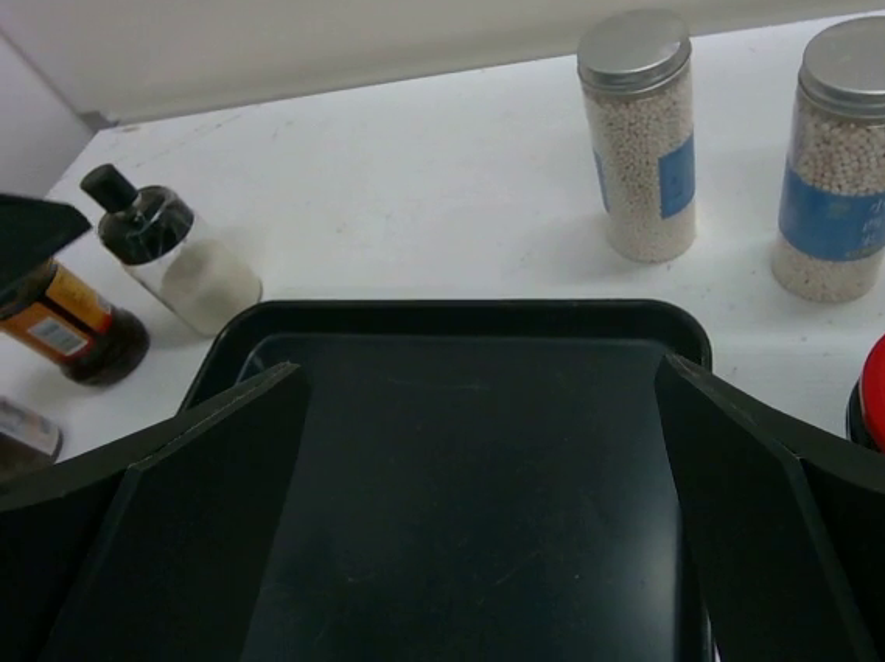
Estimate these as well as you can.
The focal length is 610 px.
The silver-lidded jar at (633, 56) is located 0.22 meters from the end effector's fingertips.
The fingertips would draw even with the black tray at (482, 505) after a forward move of 0.05 meters.
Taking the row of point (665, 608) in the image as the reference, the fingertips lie above it.
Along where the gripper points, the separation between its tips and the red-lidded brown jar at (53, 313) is 0.18 meters.
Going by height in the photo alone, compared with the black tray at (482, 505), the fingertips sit higher.
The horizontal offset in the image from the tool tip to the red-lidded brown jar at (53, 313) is 0.30 meters left.
